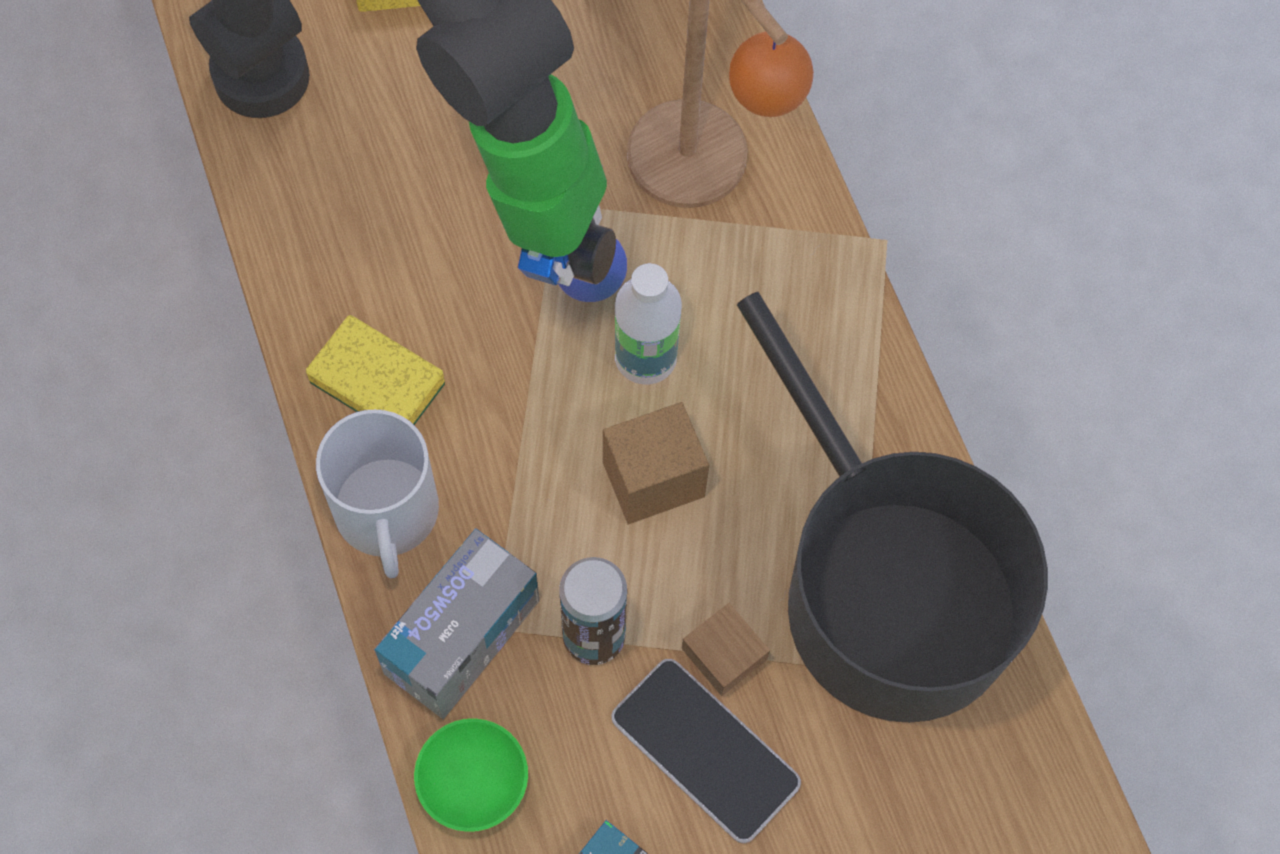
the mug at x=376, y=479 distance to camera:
165 cm
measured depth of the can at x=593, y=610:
147 cm
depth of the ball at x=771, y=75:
146 cm
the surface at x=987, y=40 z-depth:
266 cm
